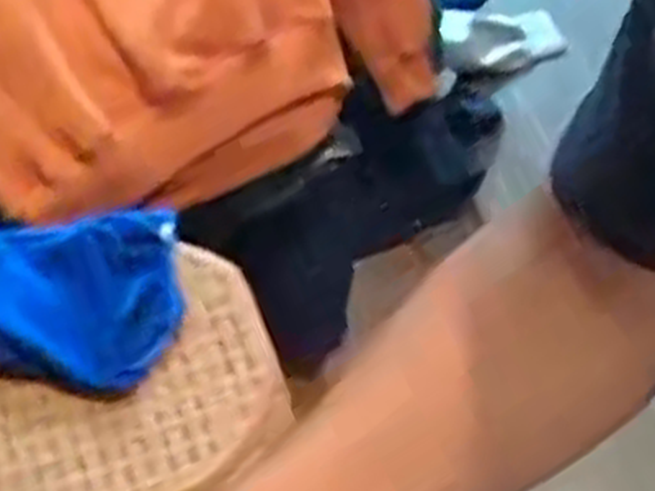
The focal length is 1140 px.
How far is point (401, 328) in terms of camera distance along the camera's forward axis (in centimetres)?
48.7

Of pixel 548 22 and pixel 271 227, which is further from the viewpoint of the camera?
pixel 548 22

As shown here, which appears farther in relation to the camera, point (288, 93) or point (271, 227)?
point (271, 227)

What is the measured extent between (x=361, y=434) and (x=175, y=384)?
0.39m

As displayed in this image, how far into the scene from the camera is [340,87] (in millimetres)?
1138

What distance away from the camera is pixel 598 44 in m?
1.68

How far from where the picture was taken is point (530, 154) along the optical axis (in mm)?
1549

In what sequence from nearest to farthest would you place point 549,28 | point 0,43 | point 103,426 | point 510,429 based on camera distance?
1. point 510,429
2. point 103,426
3. point 0,43
4. point 549,28

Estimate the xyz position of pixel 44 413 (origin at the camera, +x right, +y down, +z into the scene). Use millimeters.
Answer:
(-209, 124, 831)

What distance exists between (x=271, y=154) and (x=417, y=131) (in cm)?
40.8

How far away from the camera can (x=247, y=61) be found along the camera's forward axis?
3.518ft

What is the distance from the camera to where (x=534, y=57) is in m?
1.67

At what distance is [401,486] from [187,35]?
0.63 m

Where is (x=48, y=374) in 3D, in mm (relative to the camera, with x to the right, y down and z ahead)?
(-205, 95, 825)

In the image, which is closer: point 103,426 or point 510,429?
point 510,429

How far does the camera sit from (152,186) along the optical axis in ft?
3.49

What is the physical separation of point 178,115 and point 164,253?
202mm

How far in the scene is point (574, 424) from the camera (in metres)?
0.47

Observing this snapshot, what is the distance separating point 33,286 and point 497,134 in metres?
0.87

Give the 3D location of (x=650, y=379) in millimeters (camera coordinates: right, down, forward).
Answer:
(134, 55, 475)

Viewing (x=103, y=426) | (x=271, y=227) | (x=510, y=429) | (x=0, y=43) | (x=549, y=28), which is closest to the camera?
(x=510, y=429)

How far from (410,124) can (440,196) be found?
109mm

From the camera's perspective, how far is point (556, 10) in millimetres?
1729
